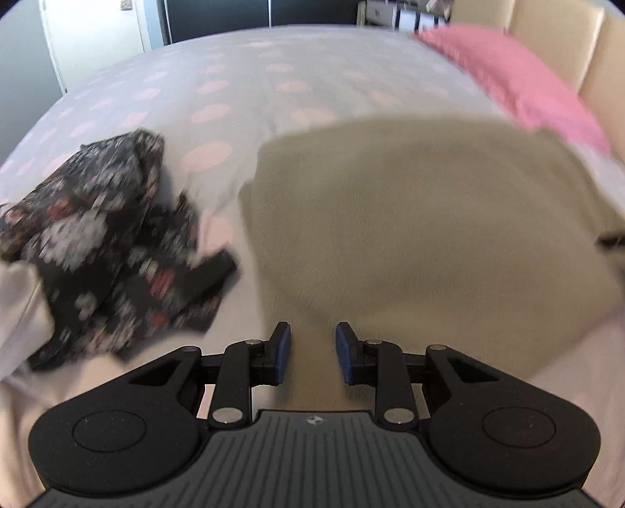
I want to know how far the surface at (125, 182) is from the camera.
[a] 9cm
[b] 19cm
Answer: b
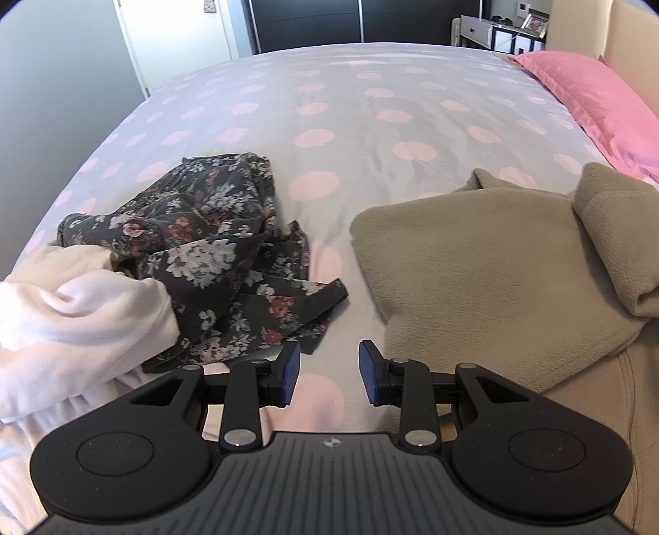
I want to know how far the surface at (294, 17) is from the camera.
[a] 153cm
[b] 81cm
Answer: a
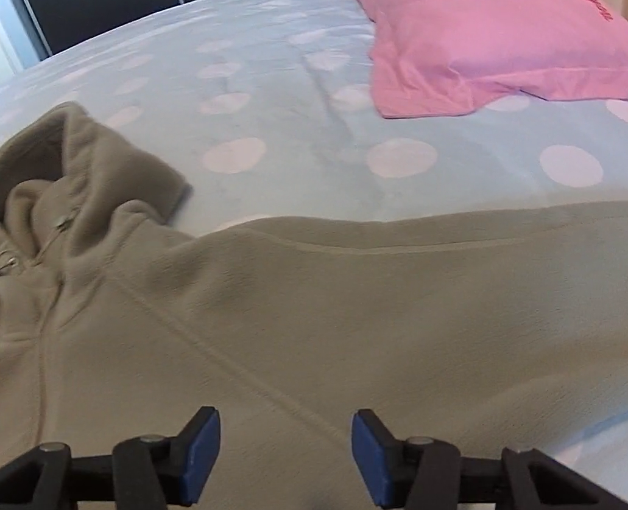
I want to know how far the surface at (156, 215) is from the camera.
[a] 4cm
[b] 19cm
[c] 39cm
[d] 9cm
Answer: c
